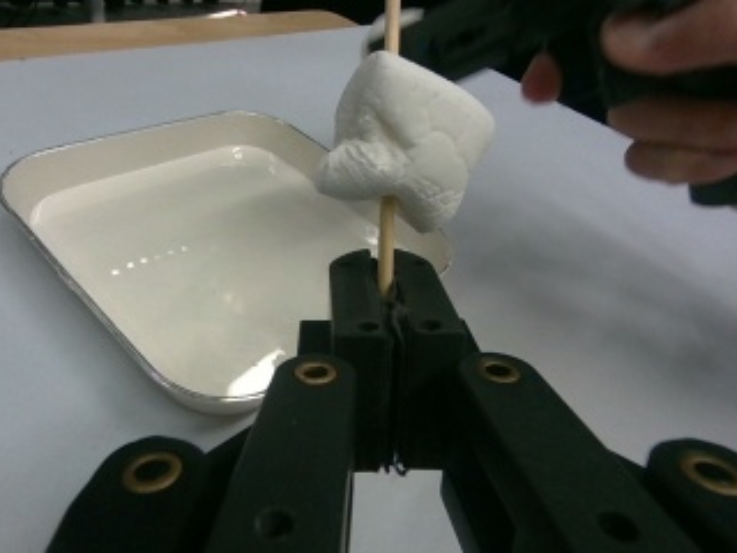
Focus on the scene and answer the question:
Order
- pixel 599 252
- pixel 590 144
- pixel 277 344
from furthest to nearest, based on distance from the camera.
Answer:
pixel 590 144 → pixel 599 252 → pixel 277 344

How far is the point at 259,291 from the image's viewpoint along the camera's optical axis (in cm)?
20.3

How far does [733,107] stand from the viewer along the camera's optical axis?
0.578ft

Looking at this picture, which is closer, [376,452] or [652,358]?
[376,452]

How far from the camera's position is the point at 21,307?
0.166m

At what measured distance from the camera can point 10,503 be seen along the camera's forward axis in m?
0.124

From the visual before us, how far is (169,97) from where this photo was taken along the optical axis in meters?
0.303

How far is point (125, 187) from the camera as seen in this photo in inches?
8.92

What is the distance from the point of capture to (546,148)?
1.322 feet

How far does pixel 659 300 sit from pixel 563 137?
195mm

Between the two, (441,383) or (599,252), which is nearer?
(441,383)

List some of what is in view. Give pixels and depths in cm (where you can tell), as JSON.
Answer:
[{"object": "white marshmallow", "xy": [406, 144], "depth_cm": 9.7}, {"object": "thin wooden skewer", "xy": [385, 236]}]

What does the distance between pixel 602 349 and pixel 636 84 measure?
0.117 m

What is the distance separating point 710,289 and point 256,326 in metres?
0.275

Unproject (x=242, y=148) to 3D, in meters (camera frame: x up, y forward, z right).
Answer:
(0.072, 0.278, -0.071)

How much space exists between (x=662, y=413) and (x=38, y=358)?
0.243 metres

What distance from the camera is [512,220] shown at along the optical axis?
0.306 metres

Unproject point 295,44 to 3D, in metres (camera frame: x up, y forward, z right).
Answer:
(0.199, 0.425, -0.063)
